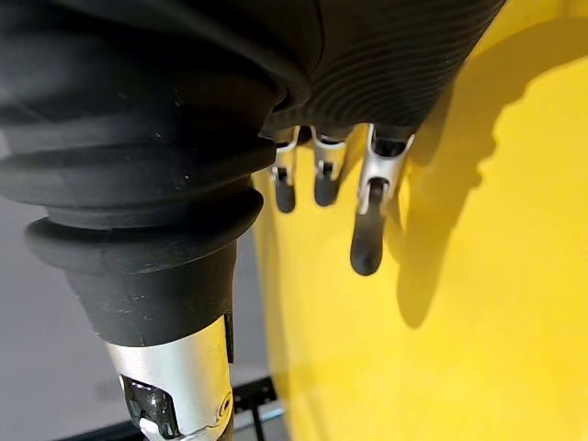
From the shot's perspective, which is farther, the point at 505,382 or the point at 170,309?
the point at 505,382

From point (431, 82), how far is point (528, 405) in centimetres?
13.3

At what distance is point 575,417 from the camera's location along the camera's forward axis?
0.096 m

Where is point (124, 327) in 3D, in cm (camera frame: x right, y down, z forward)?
(-3.9, 2.3, 6.7)

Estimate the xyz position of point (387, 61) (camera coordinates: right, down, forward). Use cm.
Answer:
(2.5, -4.2, 6.7)

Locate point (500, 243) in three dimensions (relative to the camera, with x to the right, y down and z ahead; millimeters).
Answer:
(88, 5, 114)

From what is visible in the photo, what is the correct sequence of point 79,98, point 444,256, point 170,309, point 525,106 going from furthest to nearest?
1. point 444,256
2. point 525,106
3. point 170,309
4. point 79,98

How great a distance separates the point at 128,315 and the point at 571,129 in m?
0.140

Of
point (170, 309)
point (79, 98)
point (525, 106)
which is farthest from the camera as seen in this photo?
point (525, 106)

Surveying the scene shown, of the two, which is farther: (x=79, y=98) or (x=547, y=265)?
(x=547, y=265)

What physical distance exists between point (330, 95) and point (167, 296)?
0.222 ft

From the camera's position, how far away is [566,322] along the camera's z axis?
0.316 feet

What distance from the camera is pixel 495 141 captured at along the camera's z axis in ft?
0.355

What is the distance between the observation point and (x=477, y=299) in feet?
0.418

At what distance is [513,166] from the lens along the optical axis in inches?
4.10

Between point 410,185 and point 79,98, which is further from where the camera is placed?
point 410,185

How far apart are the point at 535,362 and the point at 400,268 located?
2.91 inches

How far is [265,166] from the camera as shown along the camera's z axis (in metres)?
0.066

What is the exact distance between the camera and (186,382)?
77mm

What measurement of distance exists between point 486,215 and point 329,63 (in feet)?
0.315

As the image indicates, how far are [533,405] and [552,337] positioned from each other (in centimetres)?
3.3

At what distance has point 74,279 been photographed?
0.062m

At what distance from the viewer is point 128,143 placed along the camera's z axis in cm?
4.6
